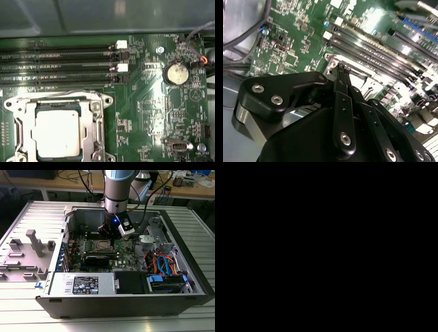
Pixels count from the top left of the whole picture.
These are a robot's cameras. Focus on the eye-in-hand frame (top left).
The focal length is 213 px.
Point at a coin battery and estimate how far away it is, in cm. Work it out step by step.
Pixel: (175, 73)
Opposite edges: (162, 73), (189, 73)
Span in the image = 189 - 162 = 27 px
True span ≈ 2.4 cm
Depth = focal length × true span / span in the image = 213 × 2.4 / 27 = 18.9 cm
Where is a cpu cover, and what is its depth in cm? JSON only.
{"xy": [98, 125], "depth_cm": 19.4}
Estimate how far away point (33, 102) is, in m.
0.196
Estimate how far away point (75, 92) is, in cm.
20.0
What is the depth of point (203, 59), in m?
0.184
